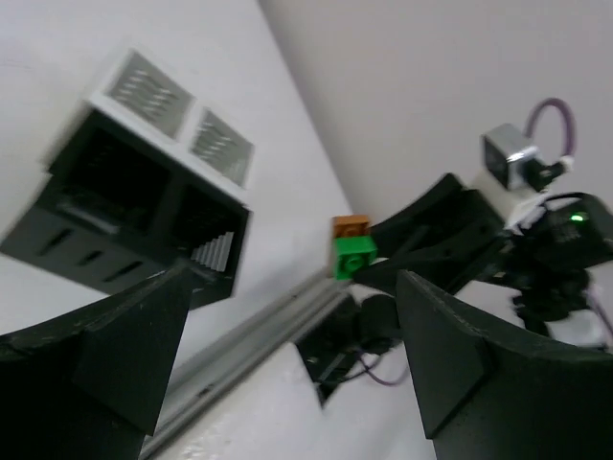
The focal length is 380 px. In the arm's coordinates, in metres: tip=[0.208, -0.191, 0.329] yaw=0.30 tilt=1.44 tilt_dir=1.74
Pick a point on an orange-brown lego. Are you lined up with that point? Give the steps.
Orange-brown lego: at (346, 225)
Going straight down, the gripper lands at: (45, 364)
Error right in the picture: about 0.120 m
Error up in the picture: about 0.098 m
Picture right, in the arm's axes = (cos(yaw), sin(yaw)) = (cos(0.30), sin(0.30)) = (0.955, 0.296)
Picture up, in the arm's axes = (-sin(yaw), cos(yaw)) = (-0.296, 0.955)
Move = error right * picture right + error up * picture up = 0.120 * (0.955, 0.296) + 0.098 * (-0.296, 0.955) = (0.086, 0.129) m
New position = tip + move = (0.208, -0.191) + (0.086, 0.129) = (0.294, -0.062) m
Distance to move = sqrt(0.086^2 + 0.129^2) = 0.155 m
Lined up (within 0.02 m)? 0.155 >= 0.02, so no
